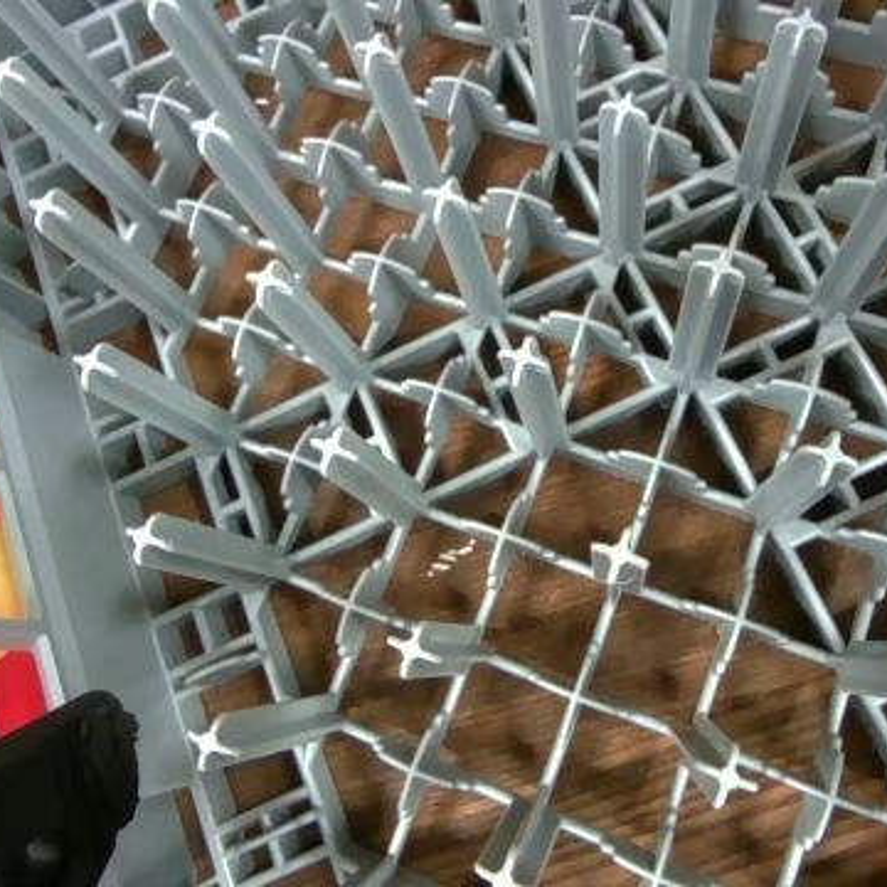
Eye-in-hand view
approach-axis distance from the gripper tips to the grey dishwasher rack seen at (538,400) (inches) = 5.2
